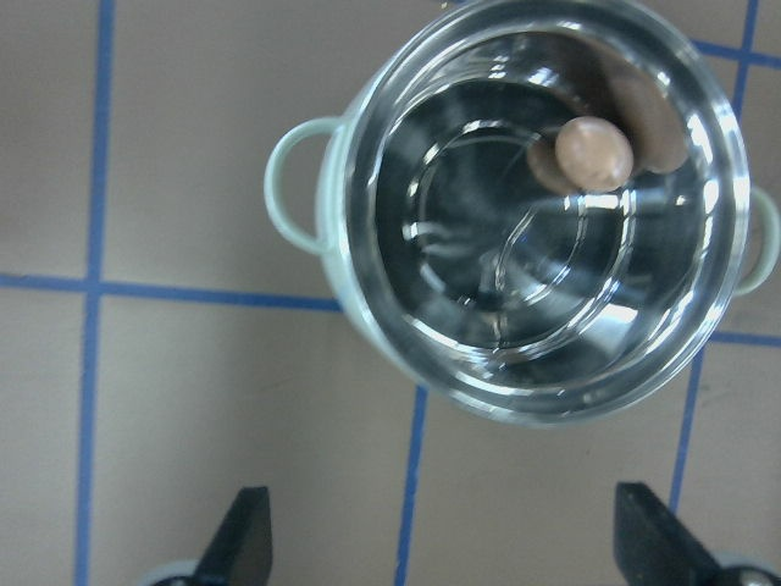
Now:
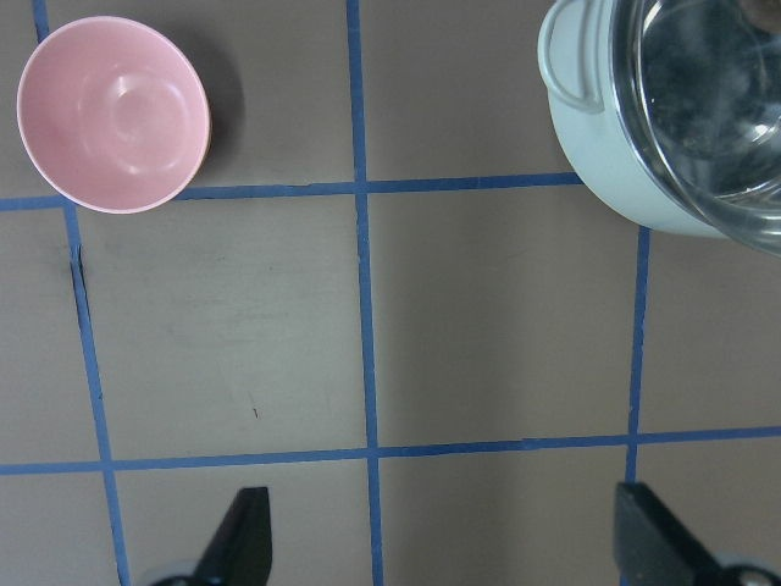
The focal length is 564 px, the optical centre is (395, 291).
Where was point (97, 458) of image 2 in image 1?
out of view
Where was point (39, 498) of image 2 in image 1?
out of view
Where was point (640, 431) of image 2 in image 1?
out of view
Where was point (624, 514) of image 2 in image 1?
on the gripper
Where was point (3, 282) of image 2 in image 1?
out of view
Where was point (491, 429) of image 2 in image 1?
out of view
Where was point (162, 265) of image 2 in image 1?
out of view
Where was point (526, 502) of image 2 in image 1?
out of view
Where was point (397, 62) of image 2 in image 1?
[153, 151]
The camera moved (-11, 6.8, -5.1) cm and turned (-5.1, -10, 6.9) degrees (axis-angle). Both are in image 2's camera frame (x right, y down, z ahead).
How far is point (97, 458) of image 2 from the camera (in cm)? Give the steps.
In image 1: out of view, so can't triangulate
Depth ≈ 50.9 cm
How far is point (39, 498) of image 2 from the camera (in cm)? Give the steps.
In image 1: out of view, so can't triangulate
Depth ≈ 51.5 cm
